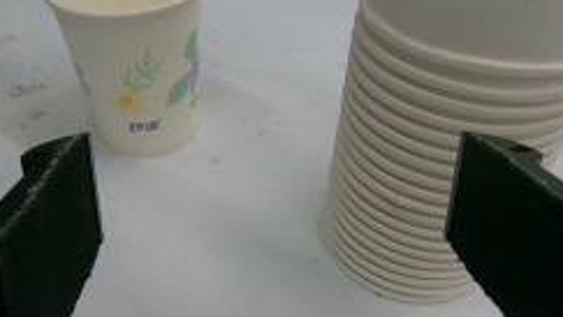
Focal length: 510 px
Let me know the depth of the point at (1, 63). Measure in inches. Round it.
12 inches
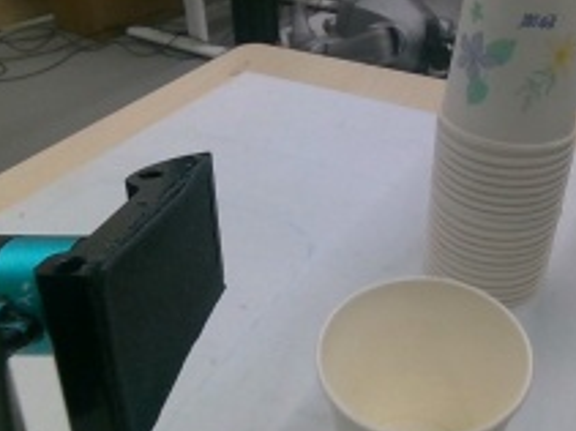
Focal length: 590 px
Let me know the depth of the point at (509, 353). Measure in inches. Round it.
8 inches
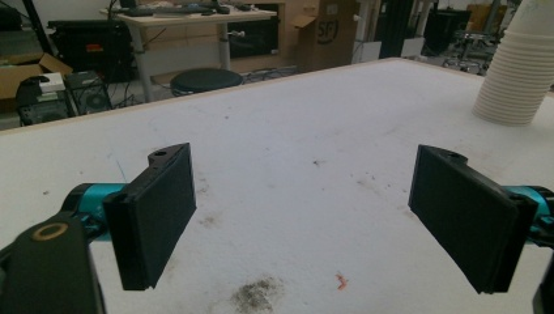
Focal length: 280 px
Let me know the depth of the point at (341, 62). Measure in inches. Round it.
106 inches
